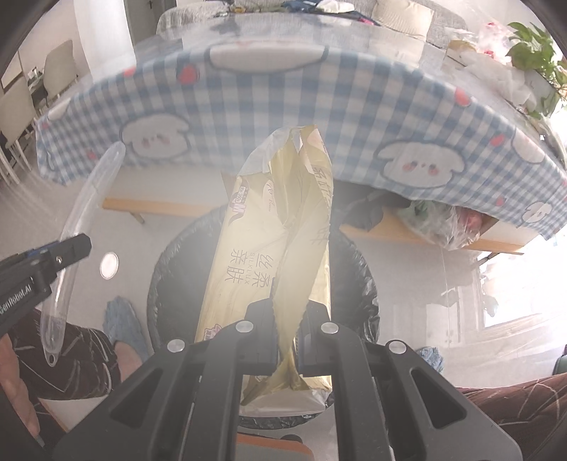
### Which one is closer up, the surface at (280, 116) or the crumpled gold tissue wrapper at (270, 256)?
The crumpled gold tissue wrapper at (270, 256).

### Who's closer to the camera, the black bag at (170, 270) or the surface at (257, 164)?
The surface at (257, 164).

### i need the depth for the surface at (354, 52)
0.133 m.

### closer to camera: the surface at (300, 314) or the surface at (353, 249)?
The surface at (300, 314).

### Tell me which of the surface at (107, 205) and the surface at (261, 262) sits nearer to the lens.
The surface at (261, 262).

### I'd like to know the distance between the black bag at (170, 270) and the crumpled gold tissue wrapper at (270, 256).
0.185 m.

